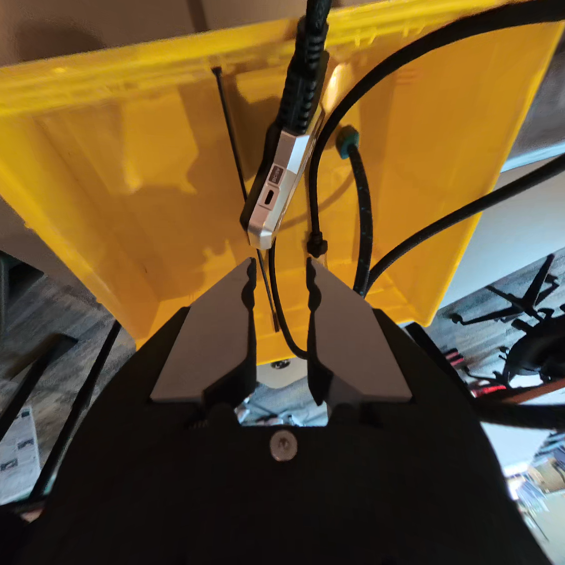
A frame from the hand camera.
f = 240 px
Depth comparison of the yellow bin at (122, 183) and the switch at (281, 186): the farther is the yellow bin.
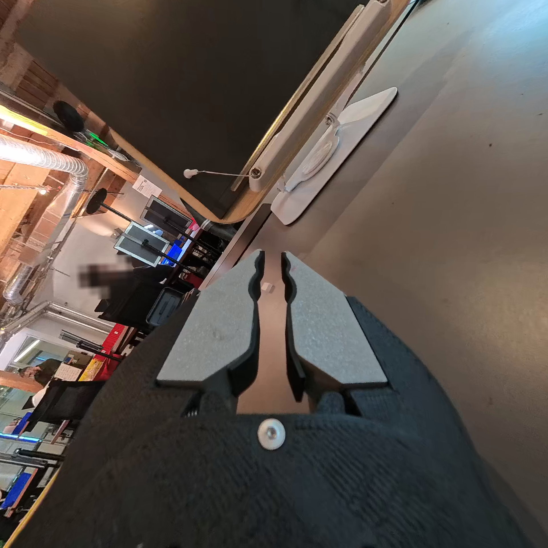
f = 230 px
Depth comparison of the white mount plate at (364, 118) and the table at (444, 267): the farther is the white mount plate.
